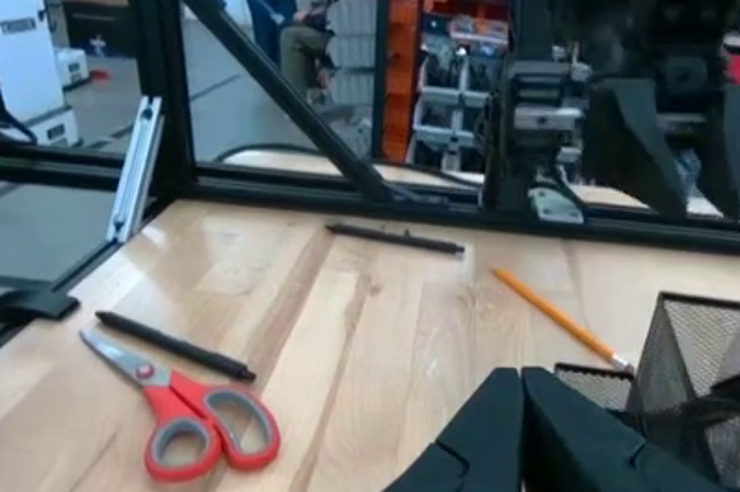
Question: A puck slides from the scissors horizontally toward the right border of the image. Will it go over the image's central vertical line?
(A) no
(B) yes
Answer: B

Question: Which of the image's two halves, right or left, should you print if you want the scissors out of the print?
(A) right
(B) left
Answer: A

